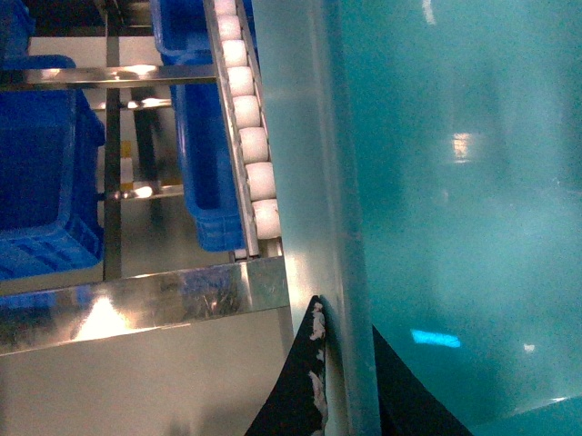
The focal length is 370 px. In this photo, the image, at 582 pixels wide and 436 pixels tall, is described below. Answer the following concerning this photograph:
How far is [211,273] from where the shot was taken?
0.863 ft

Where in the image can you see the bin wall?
(318,182)

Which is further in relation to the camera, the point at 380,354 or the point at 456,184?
the point at 456,184

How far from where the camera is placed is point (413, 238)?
0.169 m

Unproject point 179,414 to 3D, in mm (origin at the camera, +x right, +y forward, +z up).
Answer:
(-245, 763, -392)

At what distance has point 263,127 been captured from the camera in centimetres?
33.0

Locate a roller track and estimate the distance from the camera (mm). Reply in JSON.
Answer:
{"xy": [246, 119], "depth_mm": 325}

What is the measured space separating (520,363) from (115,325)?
23.8 centimetres

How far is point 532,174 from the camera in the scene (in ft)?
0.619

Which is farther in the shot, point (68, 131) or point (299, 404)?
point (68, 131)

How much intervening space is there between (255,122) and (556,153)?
0.745ft

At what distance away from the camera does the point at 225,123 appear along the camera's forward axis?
1.105 feet

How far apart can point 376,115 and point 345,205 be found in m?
0.121

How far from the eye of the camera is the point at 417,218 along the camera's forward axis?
0.561ft

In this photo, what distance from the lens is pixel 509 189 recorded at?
185 millimetres

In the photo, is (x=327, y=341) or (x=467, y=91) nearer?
(x=327, y=341)

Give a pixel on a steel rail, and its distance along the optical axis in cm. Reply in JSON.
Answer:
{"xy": [137, 304], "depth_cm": 24.8}

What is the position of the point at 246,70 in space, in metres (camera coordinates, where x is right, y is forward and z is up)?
(-0.048, 0.349, 0.148)

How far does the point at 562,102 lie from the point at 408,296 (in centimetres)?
13.6

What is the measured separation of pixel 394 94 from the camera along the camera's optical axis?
17.3cm
